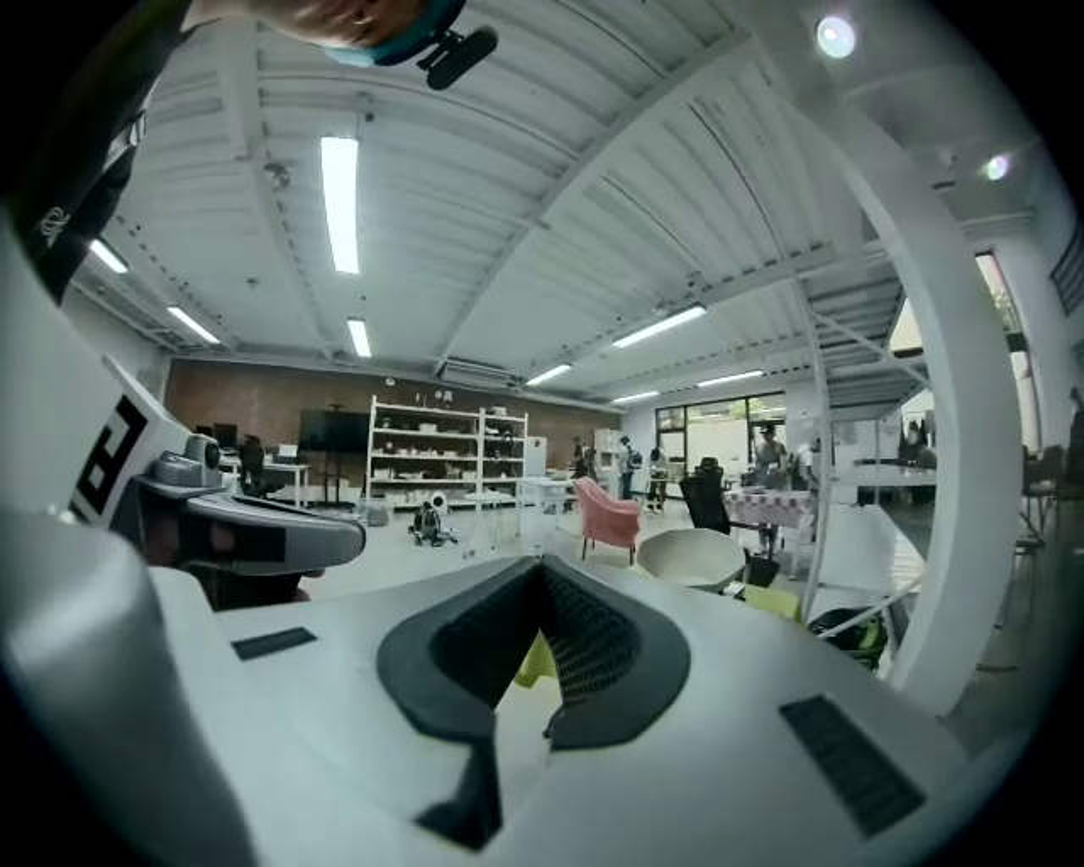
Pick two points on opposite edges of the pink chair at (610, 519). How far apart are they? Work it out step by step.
True size ≈ 57.3 cm
Opposite edges: (581, 519), (639, 519)
Apparent size = 639 − 581 = 58 px
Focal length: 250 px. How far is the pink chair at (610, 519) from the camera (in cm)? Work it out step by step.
Depth = focal length × true size ÷ apparent size = 250 × 57.3 ÷ 58 = 247.0 cm
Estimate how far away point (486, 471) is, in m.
5.00
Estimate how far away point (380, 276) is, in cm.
223.1
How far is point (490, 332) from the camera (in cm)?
369.6
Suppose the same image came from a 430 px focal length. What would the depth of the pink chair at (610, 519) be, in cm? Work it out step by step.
Depth = focal length × true size ÷ apparent size = 430 × 57.3 ÷ 58 = 424.8 cm
